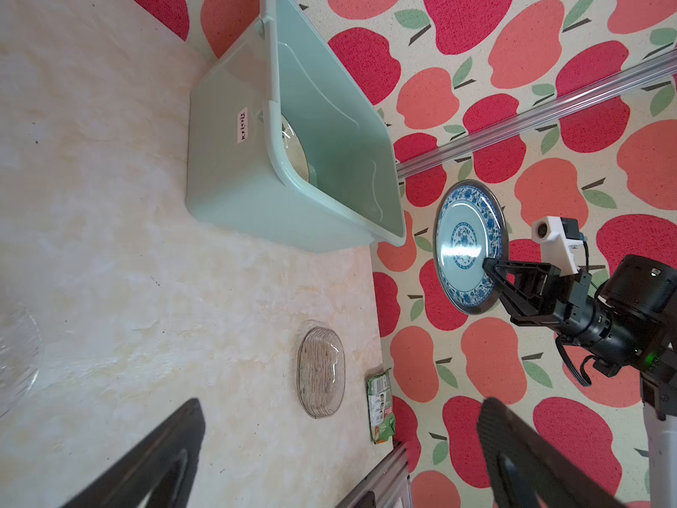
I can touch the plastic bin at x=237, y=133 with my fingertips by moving 118mm left, 52mm up and 291mm forward.
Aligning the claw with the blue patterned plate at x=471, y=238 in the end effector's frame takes 167mm right and 62mm down.
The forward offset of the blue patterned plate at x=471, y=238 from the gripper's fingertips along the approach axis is 262mm.
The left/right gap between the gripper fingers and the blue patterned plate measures 167mm right.
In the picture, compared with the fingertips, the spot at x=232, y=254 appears higher.
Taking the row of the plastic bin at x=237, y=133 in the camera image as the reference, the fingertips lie below it.
